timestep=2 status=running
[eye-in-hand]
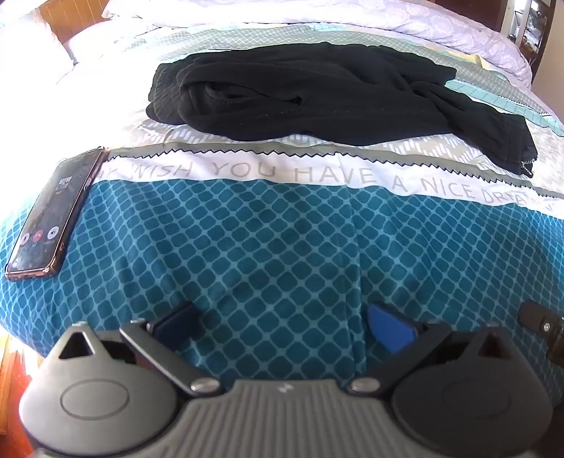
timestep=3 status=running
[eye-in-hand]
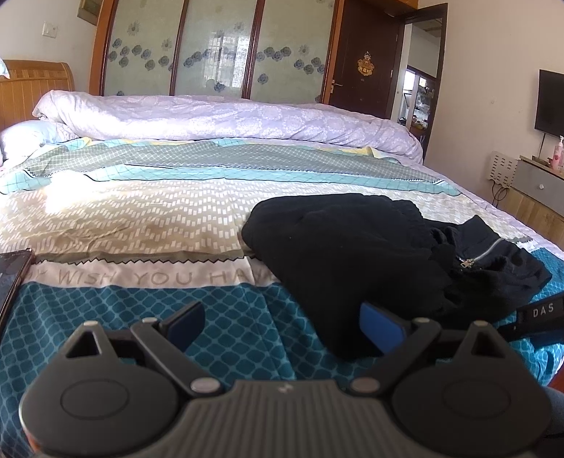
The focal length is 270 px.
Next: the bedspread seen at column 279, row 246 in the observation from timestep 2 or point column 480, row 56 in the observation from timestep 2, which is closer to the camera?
bedspread seen at column 279, row 246 in the observation from timestep 2
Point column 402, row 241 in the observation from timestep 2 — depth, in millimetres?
185
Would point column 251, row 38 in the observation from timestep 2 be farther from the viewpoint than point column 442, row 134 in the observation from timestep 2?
Yes
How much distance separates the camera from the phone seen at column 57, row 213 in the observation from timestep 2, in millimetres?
193
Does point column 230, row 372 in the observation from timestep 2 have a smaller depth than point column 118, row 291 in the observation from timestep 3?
Yes
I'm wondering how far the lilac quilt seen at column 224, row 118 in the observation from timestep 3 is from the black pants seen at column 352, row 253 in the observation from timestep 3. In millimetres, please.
996
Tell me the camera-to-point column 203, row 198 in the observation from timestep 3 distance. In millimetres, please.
401
